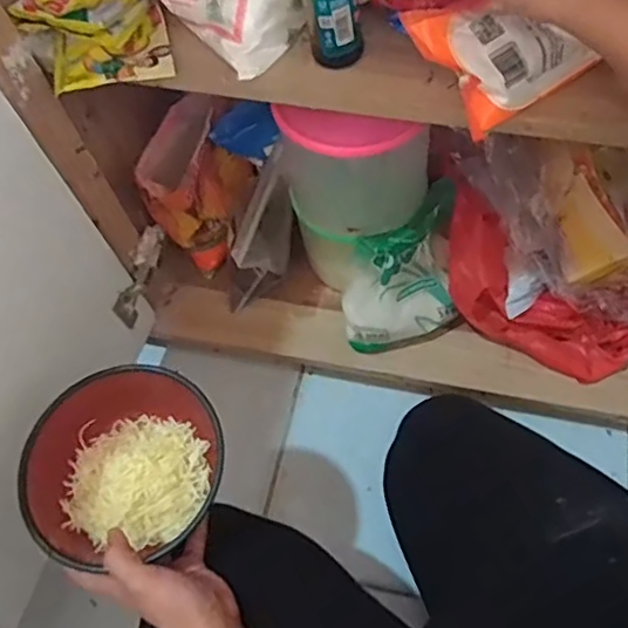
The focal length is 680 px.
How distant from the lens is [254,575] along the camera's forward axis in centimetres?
53.8

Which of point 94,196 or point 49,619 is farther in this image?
point 49,619

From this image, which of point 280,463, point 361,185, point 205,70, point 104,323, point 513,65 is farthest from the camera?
point 280,463

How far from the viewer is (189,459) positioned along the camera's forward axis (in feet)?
1.861

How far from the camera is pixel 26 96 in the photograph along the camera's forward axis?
0.538m

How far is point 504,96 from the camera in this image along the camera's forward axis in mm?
454

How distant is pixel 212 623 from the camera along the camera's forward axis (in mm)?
463

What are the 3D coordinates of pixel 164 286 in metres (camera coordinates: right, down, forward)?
(-0.192, -0.038, 0.890)

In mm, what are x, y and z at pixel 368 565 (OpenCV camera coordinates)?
(60, 268, 757)

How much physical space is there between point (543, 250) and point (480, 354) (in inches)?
6.60

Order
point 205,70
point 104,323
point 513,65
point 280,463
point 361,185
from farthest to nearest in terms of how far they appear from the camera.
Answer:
point 280,463 > point 104,323 > point 361,185 > point 205,70 > point 513,65

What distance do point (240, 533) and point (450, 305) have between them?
337 millimetres

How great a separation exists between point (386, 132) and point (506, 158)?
182 millimetres

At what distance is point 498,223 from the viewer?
70.4 centimetres

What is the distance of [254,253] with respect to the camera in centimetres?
72.9

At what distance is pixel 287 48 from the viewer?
1.701 feet

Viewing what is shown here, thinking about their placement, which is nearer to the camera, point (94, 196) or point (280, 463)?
point (94, 196)

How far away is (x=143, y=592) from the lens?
464 mm

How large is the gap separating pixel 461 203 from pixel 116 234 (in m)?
0.366

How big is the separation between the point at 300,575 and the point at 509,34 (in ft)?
1.425

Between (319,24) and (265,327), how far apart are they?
0.436m

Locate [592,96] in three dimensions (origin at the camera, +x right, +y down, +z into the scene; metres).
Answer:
(0.207, -0.161, 0.477)

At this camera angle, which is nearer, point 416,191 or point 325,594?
point 325,594
